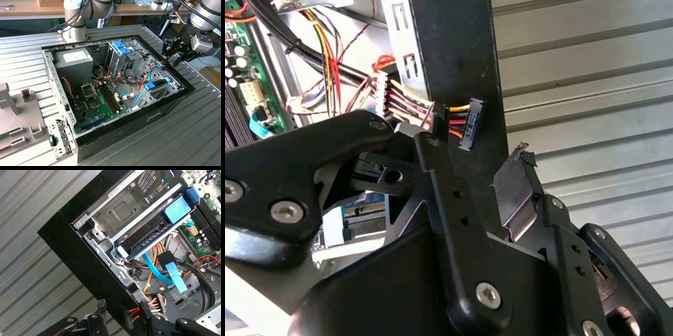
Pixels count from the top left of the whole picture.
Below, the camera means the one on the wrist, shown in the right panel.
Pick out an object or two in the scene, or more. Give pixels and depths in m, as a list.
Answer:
- power connector [472, 124]: 0.147 m

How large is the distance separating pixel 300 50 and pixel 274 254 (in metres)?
0.229

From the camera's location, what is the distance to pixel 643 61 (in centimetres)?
32.5

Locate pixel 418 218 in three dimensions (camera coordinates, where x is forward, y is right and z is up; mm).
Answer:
(93, -9, -15)

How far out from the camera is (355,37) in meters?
0.294

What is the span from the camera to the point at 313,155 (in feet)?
0.275

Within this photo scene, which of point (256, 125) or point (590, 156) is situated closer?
point (256, 125)

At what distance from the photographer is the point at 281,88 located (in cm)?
30.6

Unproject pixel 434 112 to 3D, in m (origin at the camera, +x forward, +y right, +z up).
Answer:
(0.145, -0.007, 0.025)

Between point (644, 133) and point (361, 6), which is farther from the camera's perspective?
point (644, 133)

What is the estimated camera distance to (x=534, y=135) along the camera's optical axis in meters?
0.351

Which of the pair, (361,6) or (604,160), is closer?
(361,6)

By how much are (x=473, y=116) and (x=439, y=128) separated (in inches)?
0.79

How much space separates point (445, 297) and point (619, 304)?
0.069 metres

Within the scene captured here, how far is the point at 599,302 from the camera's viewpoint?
0.080 metres

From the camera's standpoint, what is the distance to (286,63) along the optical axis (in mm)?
301

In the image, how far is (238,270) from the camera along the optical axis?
6.3cm
